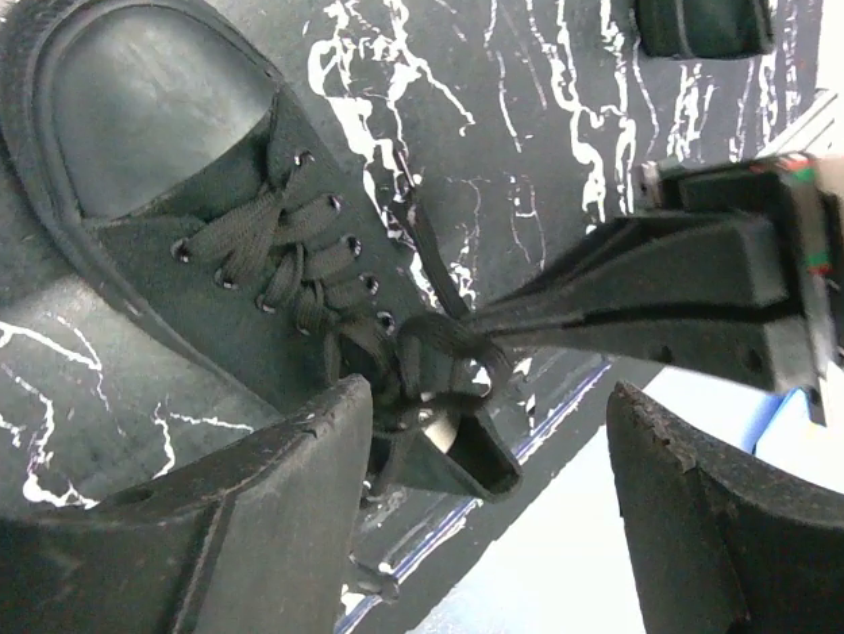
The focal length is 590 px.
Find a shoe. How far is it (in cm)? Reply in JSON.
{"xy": [201, 208], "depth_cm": 17.8}
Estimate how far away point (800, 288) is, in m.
0.153
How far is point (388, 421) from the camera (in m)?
0.224
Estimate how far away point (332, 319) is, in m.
0.207
